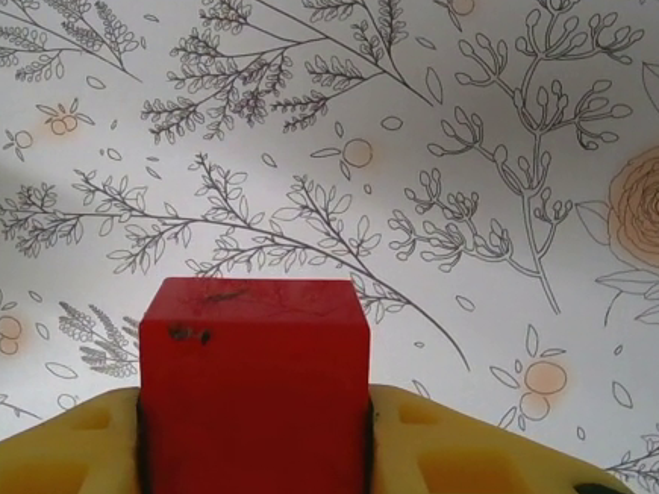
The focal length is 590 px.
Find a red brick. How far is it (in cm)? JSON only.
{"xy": [253, 415], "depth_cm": 8.1}
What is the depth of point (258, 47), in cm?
18.5
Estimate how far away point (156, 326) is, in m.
0.080
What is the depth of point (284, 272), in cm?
19.2
